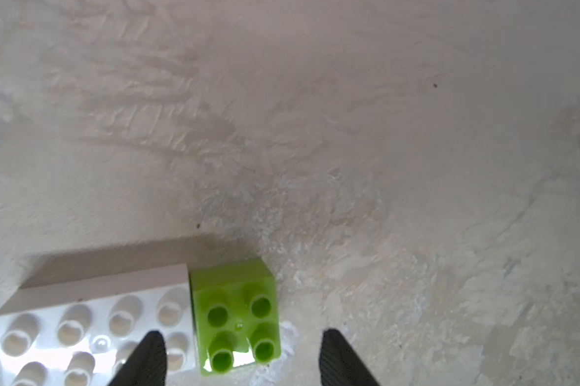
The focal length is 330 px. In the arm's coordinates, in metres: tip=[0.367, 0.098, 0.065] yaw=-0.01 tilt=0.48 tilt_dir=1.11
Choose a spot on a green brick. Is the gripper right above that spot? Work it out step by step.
Green brick: at (234, 297)
Where the gripper would land: (228, 308)
Error right in the image ≈ 0.002 m
Error up in the image ≈ 0.003 m
Image right, in the arm's axes = (cos(yaw), sin(yaw)) = (cos(-0.01), sin(-0.01)) = (1.000, -0.010)
Image up, in the arm's axes = (-sin(yaw), cos(yaw)) = (0.010, 1.000)
Move = error right × image right + error up × image up = 0.002 × (1.000, -0.010) + 0.003 × (0.010, 1.000) = (0.002, 0.003) m
Target = tip + move = (0.367, 0.098) + (0.002, 0.003) = (0.369, 0.101) m
Length of the move = √(0.002² + 0.003²) = 0.004 m
Lined up (within 0.02 m)? 0.004 < 0.02, so yes
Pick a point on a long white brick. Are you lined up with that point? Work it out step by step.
Long white brick: at (82, 333)
Where the gripper would land: (228, 308)
Error right in the image ≈ -0.051 m
Error up in the image ≈ -0.004 m
Image right, in the arm's axes = (cos(yaw), sin(yaw)) = (cos(-0.01), sin(-0.01)) = (1.000, -0.010)
Image up, in the arm's axes = (-sin(yaw), cos(yaw)) = (0.010, 1.000)
Move = error right × image right + error up × image up = -0.051 × (1.000, -0.010) + (-0.004) × (0.010, 1.000) = (-0.051, -0.003) m
Target = tip + move = (0.367, 0.098) + (-0.051, -0.003) = (0.316, 0.095) m
Length of the move = √((-0.051)² + (-0.003)²) = 0.051 m
Lined up (within 0.02 m)? 0.051 ≥ 0.02, so no
